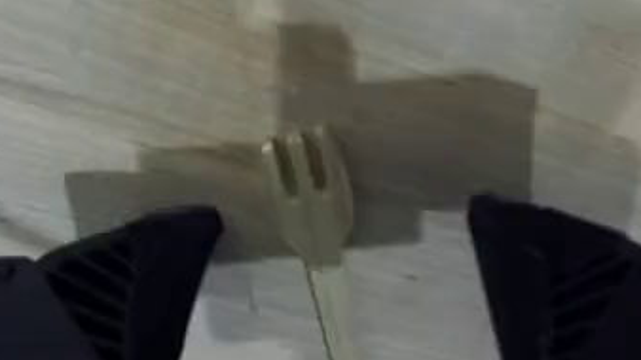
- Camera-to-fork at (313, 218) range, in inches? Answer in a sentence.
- The z-distance from the camera to the fork at (313, 218) is 8.0 in.
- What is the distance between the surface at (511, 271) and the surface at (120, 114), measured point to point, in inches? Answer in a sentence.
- Taking depth into account, the surface at (511, 271) and the surface at (120, 114) are 4.3 in apart.
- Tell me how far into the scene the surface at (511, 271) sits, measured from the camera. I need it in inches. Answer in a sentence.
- In this image, the depth of the surface at (511, 271) is roughly 6.5 in.
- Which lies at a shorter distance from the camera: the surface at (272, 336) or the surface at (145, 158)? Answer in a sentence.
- Of the surface at (272, 336) and the surface at (145, 158), the one in front from the camera's view is the surface at (145, 158).
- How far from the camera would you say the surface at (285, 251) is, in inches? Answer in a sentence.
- The distance between the camera and the surface at (285, 251) comes out to 8.4 in.
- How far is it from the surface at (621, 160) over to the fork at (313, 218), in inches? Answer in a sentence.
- The surface at (621, 160) and the fork at (313, 218) are 3.7 in apart.
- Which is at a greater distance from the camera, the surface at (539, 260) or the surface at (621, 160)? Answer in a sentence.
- Between the surface at (539, 260) and the surface at (621, 160), the greater distance from the camera belongs to the surface at (621, 160).
